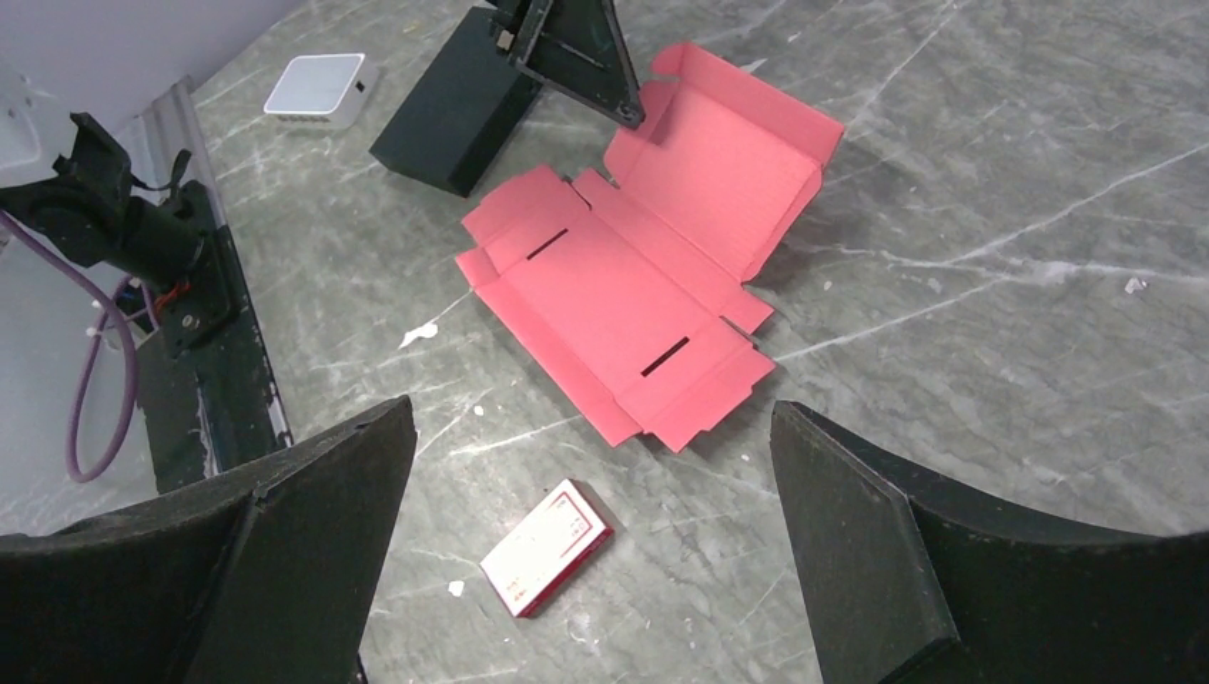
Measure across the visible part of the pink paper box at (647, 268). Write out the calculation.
Actual size ≈ 20.7 cm
Edges: (540, 363), (823, 115)
Apparent size = √((823 - 540)² + (363 - 115)²) = 376 px
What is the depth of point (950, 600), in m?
0.071
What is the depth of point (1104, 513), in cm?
26.6
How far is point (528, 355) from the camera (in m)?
0.402
